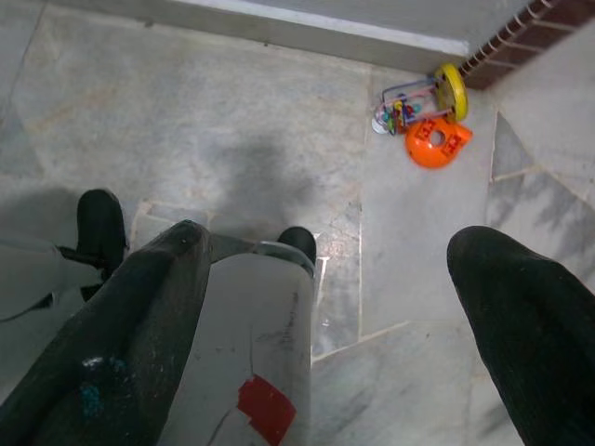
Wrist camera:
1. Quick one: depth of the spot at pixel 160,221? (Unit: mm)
622
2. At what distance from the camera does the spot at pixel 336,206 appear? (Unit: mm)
616
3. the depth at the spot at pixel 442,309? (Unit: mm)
618
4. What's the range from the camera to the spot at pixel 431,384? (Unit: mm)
622
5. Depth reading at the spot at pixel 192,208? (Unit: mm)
621
